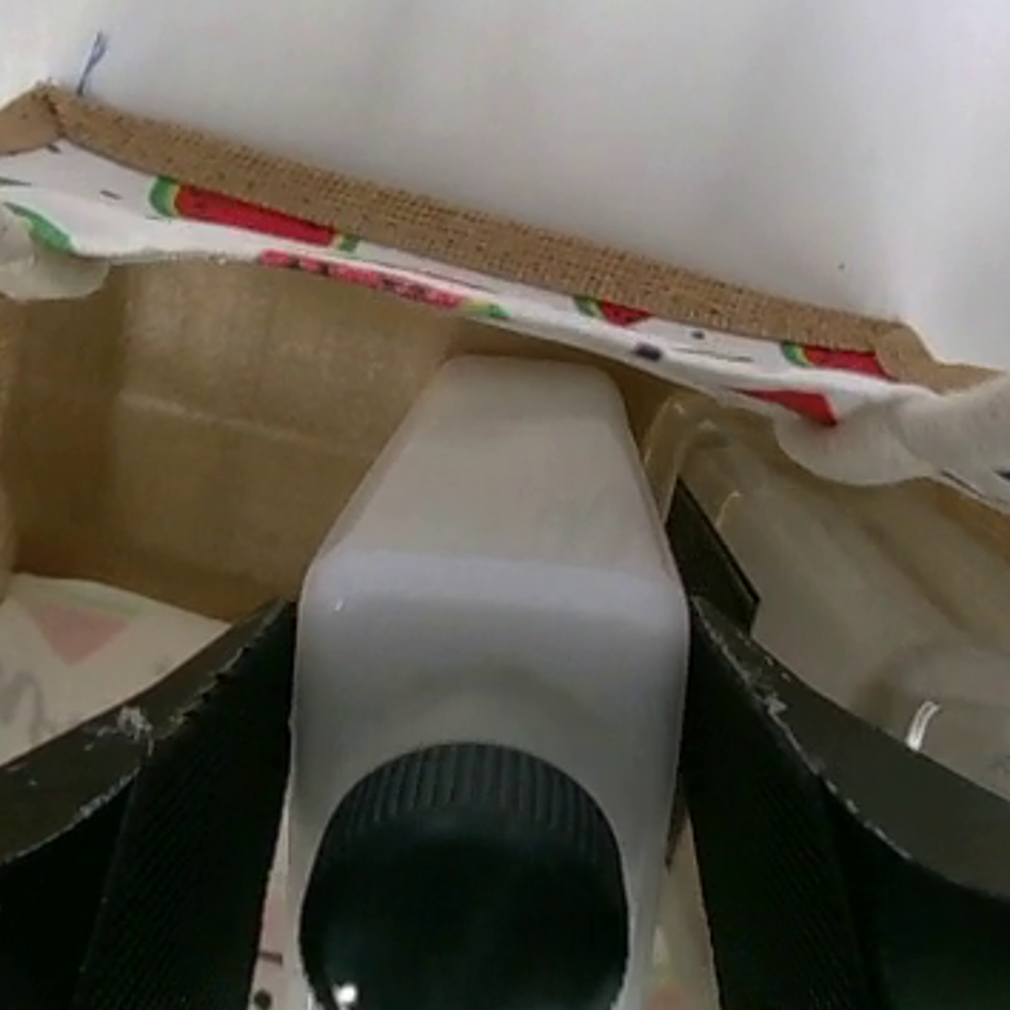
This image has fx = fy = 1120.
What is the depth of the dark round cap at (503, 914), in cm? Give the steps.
Real size ≈ 3.2 cm
Endpoints: (303, 914), (626, 914)
Apparent size = 626 − 303 = 323 px
Distance = focal length × real size ÷ apparent size = 1120 × 3.2 ÷ 323 = 11.1 cm
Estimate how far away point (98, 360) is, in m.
0.276
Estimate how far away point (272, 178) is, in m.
0.262
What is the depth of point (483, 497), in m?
0.151
